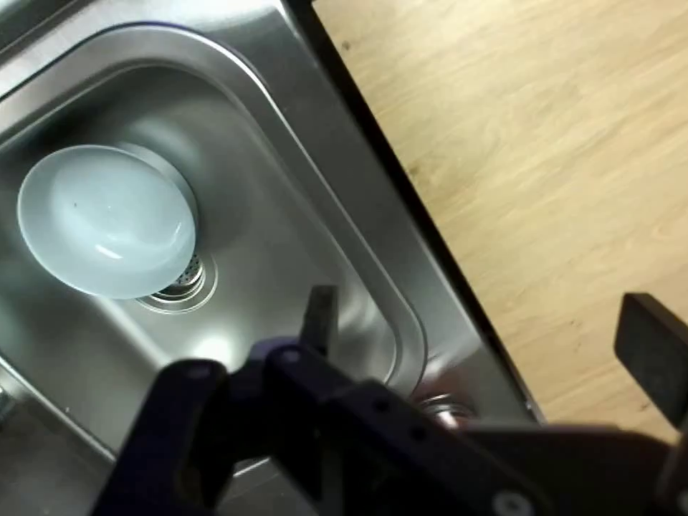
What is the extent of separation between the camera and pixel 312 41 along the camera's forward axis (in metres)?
0.44

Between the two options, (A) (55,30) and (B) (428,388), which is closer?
(A) (55,30)

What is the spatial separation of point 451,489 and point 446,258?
461 millimetres

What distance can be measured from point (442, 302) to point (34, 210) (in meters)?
0.47

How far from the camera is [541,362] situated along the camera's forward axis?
1.832 ft

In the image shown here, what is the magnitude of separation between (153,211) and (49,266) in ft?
0.42

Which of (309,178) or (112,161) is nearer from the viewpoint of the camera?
(309,178)

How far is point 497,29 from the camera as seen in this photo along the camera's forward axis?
43.4cm

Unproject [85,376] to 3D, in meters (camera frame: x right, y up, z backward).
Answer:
(-0.307, -0.141, -0.642)

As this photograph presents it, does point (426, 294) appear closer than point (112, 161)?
Yes

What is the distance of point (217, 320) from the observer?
26.96 inches

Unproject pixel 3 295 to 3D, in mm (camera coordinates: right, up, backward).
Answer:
(-381, -42, -610)

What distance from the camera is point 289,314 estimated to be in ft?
2.22

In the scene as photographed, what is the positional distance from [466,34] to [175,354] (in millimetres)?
523

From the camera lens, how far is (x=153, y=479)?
8.3 centimetres

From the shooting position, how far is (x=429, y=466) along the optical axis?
7.6 centimetres

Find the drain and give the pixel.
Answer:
[190, 281]

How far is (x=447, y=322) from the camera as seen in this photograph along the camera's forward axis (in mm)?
535
